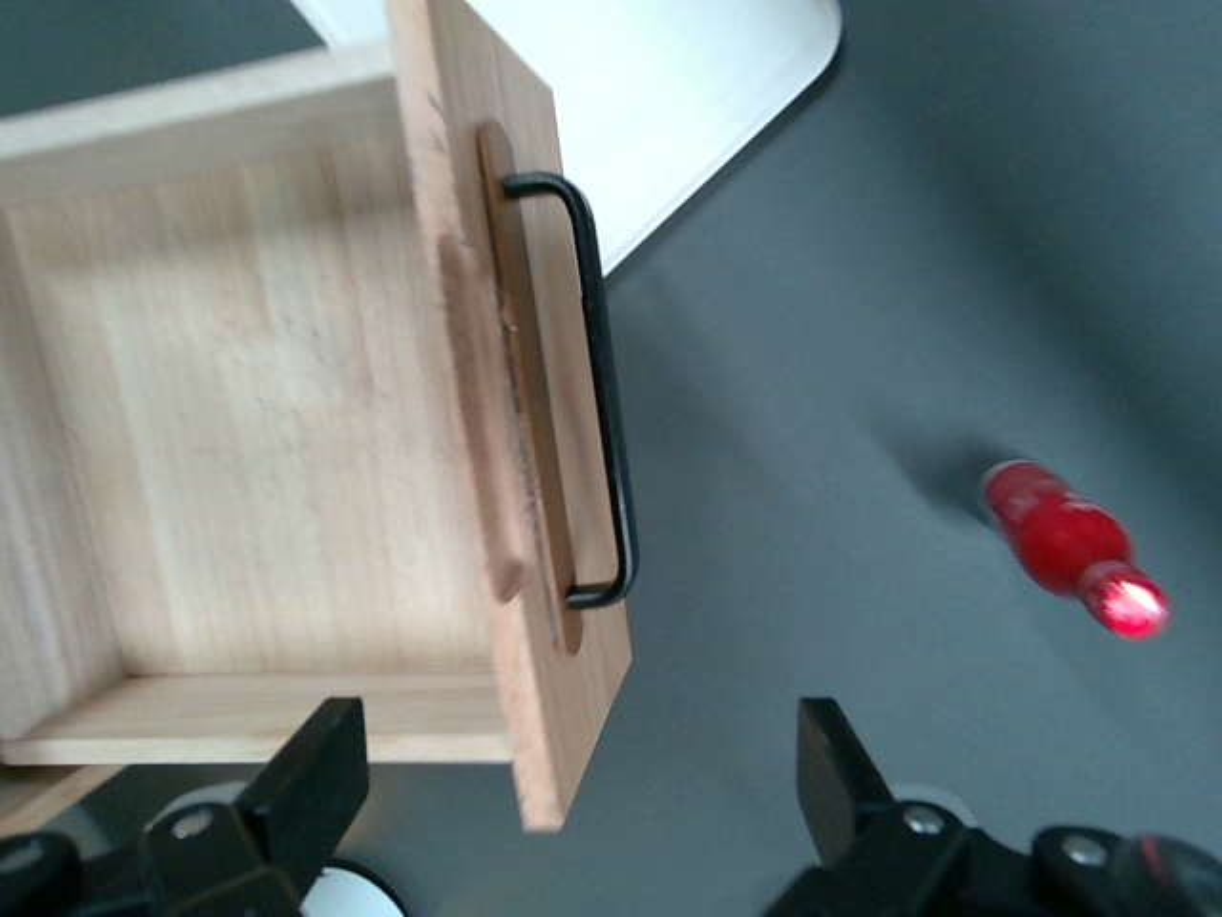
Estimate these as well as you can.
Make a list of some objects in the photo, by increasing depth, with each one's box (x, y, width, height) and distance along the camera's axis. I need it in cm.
- red bottle: [981, 460, 189, 180], 36.9 cm
- wooden drawer: [0, 0, 630, 829], 38.1 cm

